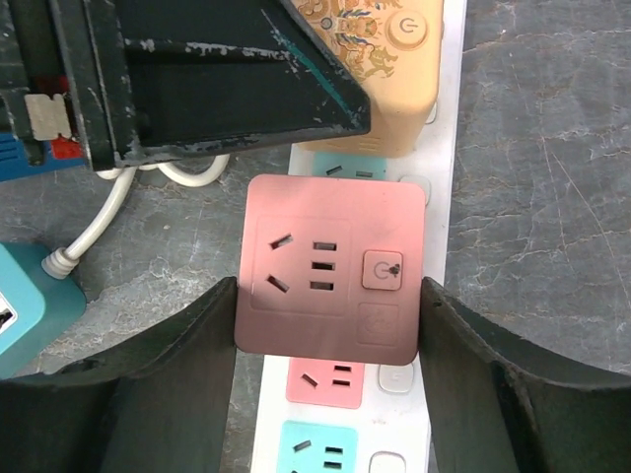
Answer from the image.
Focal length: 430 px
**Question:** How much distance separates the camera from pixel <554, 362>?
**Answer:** 76 mm.

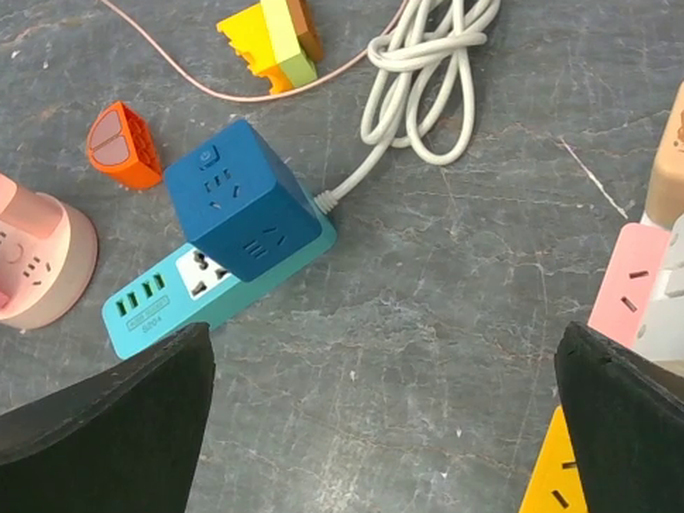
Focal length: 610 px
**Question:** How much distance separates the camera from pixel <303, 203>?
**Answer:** 354 mm.

